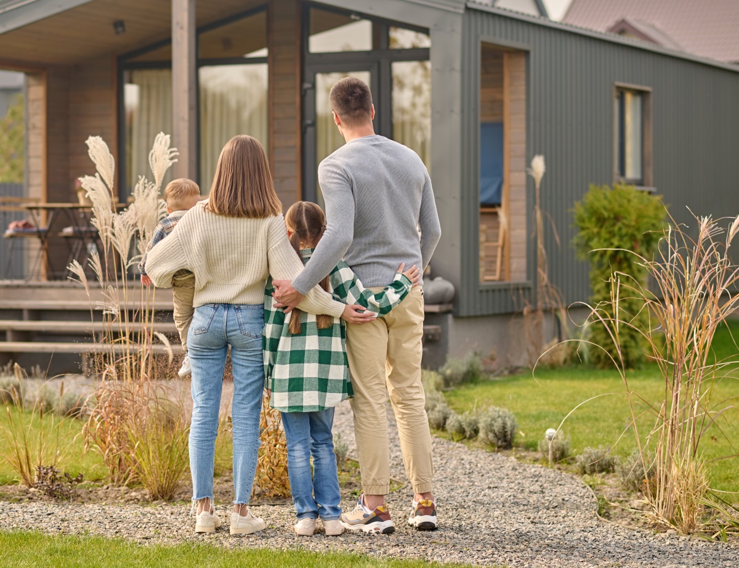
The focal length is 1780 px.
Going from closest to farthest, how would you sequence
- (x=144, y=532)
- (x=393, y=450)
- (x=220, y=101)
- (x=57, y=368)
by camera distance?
(x=144, y=532)
(x=393, y=450)
(x=57, y=368)
(x=220, y=101)

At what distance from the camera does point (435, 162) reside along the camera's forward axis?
1712 cm

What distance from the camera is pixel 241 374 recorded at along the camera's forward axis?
7.32 meters

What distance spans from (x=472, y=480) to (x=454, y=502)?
96cm

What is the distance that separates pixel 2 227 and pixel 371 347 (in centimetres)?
2052

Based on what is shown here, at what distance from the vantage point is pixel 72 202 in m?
21.8

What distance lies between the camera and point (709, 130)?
25.7 metres

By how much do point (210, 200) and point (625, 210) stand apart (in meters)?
10.8

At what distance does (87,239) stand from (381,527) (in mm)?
13697

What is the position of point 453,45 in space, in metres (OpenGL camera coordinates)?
(0.80, 2.28, -16.99)

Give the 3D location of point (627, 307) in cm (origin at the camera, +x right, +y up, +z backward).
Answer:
(261, -23, -1806)

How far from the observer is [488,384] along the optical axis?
16255 millimetres

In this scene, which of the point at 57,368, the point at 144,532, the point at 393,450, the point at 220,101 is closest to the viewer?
the point at 144,532

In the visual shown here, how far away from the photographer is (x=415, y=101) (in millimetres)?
20005

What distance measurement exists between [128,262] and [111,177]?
0.48m

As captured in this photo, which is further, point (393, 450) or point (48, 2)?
point (48, 2)

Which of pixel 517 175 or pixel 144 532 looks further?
pixel 517 175

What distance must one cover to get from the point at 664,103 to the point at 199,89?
6190 millimetres

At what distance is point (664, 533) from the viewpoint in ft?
25.1

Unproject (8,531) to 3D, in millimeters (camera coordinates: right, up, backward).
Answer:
(-1530, -1049, -7558)

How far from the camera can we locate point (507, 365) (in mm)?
18736

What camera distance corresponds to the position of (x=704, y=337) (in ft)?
24.8
